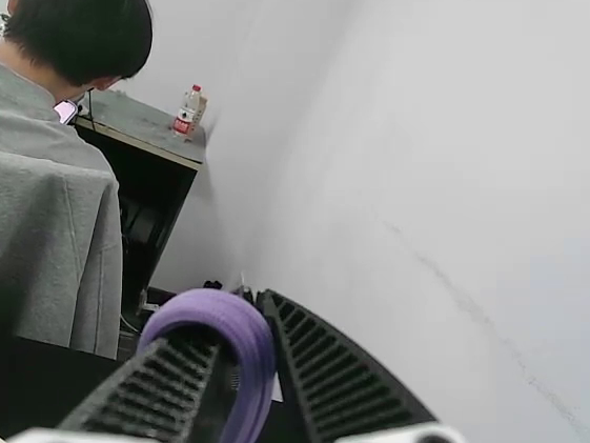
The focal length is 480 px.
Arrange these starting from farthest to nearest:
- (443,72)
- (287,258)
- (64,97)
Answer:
(287,258) > (443,72) > (64,97)

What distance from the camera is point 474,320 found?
0.690 m

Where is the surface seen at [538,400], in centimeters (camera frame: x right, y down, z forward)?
(28.4, 20.8, 56.4)

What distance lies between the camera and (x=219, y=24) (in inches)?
78.99

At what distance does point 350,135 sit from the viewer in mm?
1314

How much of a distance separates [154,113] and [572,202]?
1759mm

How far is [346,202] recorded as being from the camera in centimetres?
119.6

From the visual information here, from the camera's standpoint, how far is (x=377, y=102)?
123.0 cm

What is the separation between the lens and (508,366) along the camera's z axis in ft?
2.017

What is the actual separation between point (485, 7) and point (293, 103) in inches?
40.85

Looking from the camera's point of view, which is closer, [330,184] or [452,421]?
[452,421]

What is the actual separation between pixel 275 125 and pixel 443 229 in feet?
4.008

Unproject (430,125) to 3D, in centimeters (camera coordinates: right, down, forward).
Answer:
(27.4, -19.4, 96.7)

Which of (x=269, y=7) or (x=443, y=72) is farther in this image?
(x=269, y=7)

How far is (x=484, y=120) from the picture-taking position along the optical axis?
82.4 cm

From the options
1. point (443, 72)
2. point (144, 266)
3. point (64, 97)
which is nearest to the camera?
point (64, 97)

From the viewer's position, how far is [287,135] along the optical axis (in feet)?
6.083

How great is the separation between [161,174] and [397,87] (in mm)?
1061

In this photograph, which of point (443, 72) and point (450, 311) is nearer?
point (450, 311)

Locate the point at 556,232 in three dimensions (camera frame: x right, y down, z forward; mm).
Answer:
(333, 13, 614)

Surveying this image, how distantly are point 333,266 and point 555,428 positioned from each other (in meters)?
0.648

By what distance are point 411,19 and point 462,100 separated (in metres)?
0.417

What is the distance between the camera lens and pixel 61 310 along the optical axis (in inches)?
26.67
